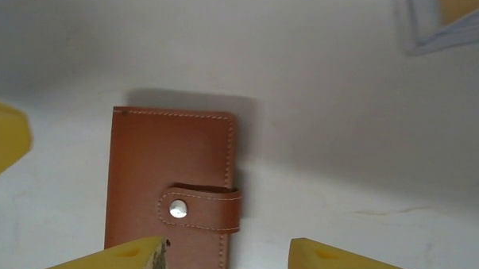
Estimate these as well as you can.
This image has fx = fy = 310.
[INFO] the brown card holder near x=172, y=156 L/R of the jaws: left
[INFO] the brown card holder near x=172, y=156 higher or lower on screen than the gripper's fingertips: higher
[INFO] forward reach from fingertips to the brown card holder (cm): 8
